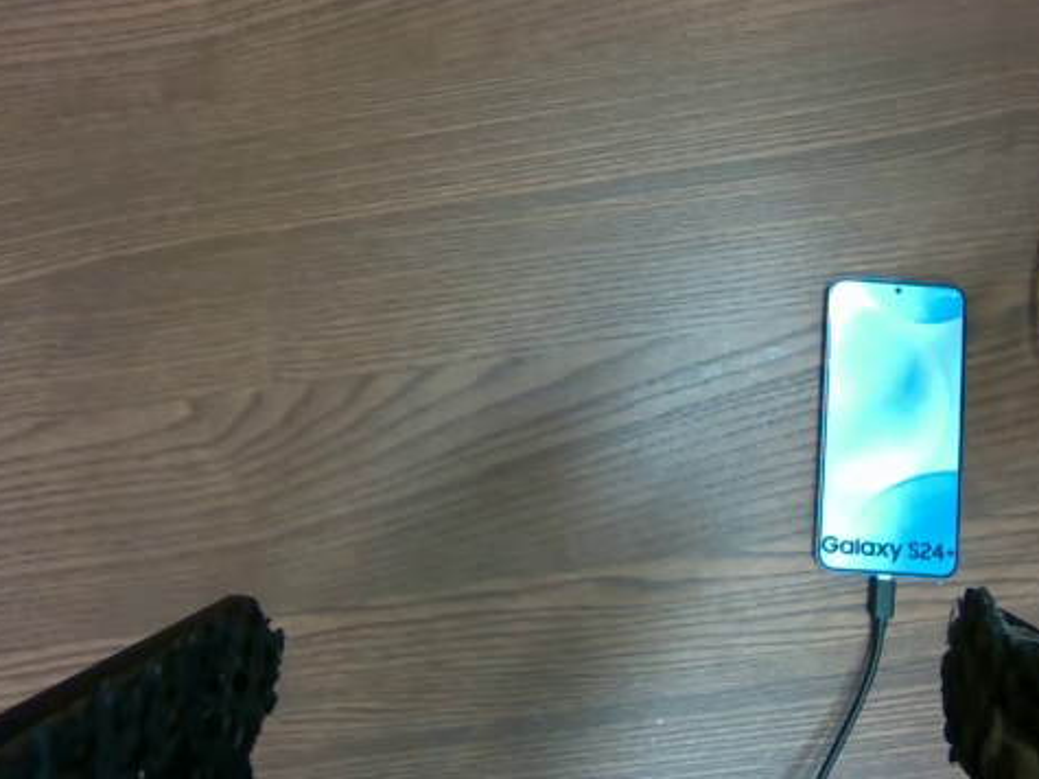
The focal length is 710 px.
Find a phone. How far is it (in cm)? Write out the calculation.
Position in the image: (895, 320)
Endpoints: (886, 575), (899, 284)
Span in the image = √((899 - 886)² + (575 - 284)²) = 291 px
Physical span ≈ 15.7 cm
Distance = focal length × physical span / span in the image = 710 × 15.7 / 291 = 38.3 cm
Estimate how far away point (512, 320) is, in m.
0.396
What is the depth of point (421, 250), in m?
0.400
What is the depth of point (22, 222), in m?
0.402
